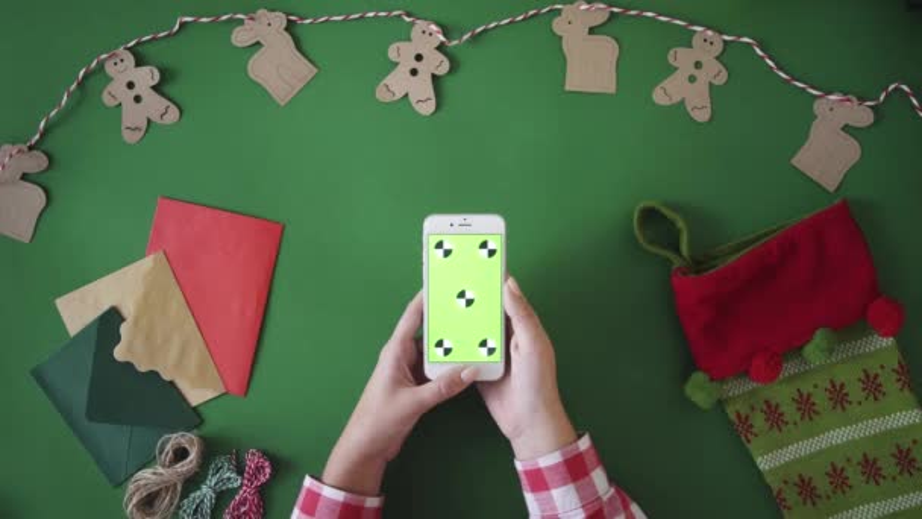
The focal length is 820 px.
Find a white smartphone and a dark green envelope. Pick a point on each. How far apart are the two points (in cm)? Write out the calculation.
White smartphone: at (464, 293), depth ≈ 67.5 cm
Dark green envelope: at (111, 399), depth ≈ 73.1 cm
Gap in the image plane ≈ 33.0 cm
Depth gap = 73.1 − 67.5 = 5.6 cm
Total distance = √(gap in the image plane² + depth gap²) = √(33.0² + 5.6²) = 33.5 cm
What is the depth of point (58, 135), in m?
0.751
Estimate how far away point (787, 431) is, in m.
0.730
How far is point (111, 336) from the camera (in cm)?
73.6
